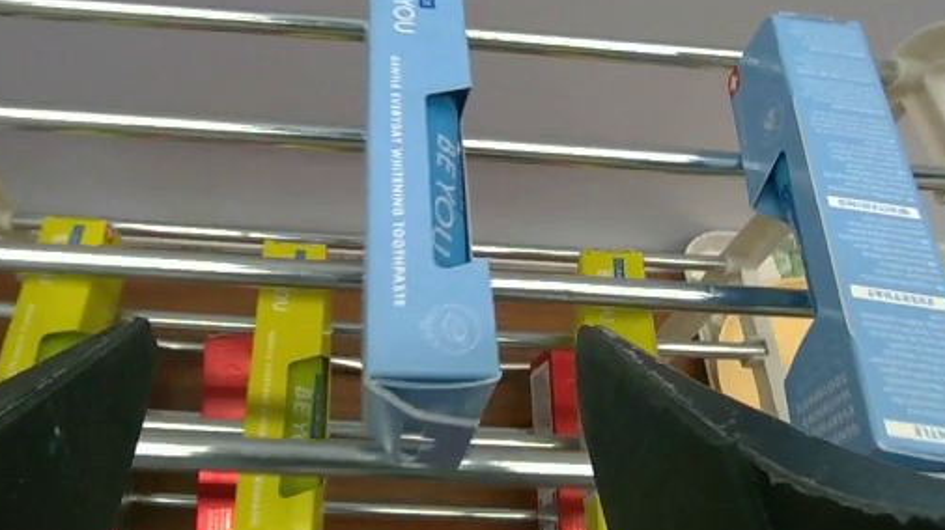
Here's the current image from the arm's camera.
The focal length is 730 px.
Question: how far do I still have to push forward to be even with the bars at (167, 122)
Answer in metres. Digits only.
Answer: 0.12

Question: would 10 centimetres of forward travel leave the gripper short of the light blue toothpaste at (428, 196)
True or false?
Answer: False.

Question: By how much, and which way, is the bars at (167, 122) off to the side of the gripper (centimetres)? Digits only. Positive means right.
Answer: -7

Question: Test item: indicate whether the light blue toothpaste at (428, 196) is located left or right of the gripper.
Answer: right

